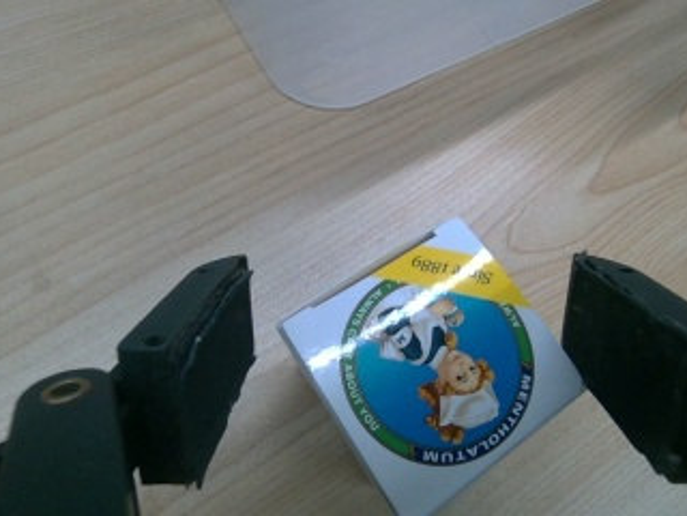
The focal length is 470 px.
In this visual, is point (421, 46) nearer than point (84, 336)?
No

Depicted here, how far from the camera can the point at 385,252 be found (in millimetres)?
160

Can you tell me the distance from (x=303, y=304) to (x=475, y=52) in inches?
5.03

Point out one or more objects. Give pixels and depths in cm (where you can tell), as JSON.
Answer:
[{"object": "wooden table", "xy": [67, 162], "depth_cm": 16.5}, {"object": "small white box", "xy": [430, 370]}]

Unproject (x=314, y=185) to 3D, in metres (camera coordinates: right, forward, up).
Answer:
(-0.010, 0.167, 0.026)

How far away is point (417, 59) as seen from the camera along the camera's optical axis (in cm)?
18.9

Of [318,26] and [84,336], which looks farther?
[318,26]

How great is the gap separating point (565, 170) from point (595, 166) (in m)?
0.013

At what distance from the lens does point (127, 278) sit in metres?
0.152

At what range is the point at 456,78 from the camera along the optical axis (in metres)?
0.187

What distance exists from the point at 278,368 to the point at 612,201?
0.137 meters

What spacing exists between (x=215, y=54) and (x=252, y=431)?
0.141 metres

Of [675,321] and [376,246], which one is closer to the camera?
[675,321]

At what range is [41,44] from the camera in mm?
181

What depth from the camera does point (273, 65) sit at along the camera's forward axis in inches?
7.22

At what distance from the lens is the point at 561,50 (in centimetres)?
19.5

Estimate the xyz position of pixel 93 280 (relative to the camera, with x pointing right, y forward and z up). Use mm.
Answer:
(-80, 152, -7)

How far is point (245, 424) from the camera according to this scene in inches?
5.49
